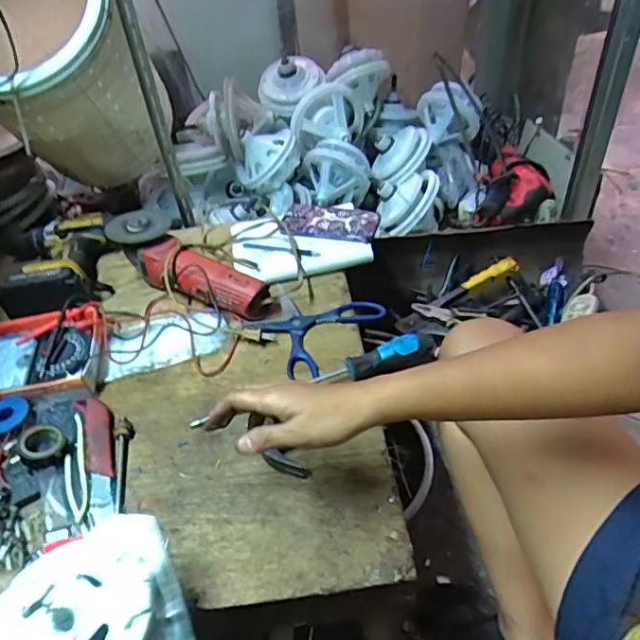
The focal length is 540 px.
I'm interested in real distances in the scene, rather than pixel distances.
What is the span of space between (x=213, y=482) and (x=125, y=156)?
70.1 cm

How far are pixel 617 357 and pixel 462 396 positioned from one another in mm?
116

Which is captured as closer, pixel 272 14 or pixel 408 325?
pixel 408 325

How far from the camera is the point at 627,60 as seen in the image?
84.5 centimetres

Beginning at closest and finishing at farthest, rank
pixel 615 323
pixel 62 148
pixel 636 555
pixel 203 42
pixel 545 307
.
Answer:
pixel 615 323 → pixel 636 555 → pixel 62 148 → pixel 545 307 → pixel 203 42

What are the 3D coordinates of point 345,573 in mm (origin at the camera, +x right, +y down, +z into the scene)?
(23, 234, 493)

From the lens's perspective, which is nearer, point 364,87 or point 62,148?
point 62,148

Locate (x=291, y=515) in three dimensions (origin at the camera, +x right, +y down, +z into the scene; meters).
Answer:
(-0.029, 0.198, 0.541)

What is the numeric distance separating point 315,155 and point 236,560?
0.817 meters

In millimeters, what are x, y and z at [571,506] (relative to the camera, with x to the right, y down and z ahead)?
(250, 185, 538)

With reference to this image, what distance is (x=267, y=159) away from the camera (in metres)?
1.088

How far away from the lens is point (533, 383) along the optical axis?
0.427 metres

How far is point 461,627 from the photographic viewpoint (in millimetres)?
704

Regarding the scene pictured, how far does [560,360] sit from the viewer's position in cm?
42.0

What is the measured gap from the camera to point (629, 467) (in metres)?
0.530

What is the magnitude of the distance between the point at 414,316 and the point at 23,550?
2.279ft

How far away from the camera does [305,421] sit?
43.9 cm

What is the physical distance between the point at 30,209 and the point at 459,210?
0.892 metres

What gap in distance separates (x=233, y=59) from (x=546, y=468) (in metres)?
1.196

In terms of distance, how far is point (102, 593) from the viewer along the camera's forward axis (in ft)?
1.237

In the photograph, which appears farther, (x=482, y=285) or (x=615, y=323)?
(x=482, y=285)

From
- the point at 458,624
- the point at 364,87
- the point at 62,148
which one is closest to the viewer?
the point at 458,624

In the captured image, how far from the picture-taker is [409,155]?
1.105 m
